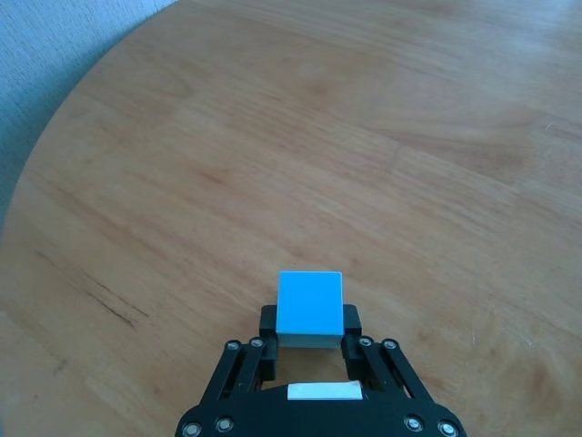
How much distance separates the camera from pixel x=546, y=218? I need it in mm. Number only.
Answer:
211
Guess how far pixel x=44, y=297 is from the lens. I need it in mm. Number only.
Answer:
209
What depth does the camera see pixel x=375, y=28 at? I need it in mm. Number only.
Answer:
316
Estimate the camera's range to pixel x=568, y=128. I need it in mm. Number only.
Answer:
244
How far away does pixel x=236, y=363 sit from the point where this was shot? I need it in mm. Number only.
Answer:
140
